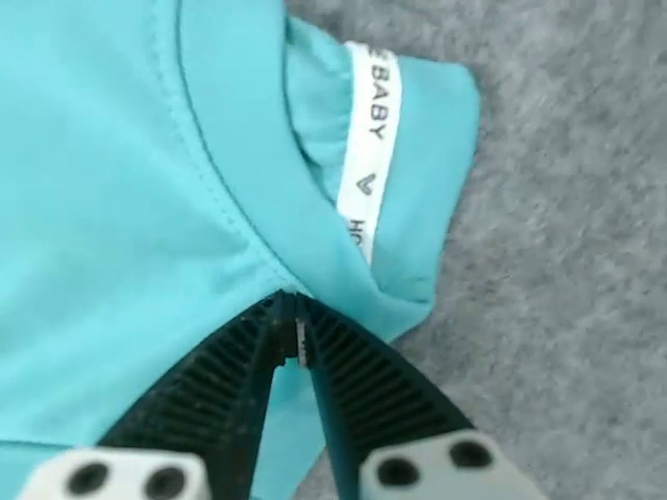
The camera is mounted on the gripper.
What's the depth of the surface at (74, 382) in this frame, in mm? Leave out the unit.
127

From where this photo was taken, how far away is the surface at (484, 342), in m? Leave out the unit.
0.137

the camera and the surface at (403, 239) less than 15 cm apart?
yes

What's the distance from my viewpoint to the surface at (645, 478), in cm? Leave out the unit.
16.2

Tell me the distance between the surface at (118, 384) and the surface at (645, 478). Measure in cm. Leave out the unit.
17.5

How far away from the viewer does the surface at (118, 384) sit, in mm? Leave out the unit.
128

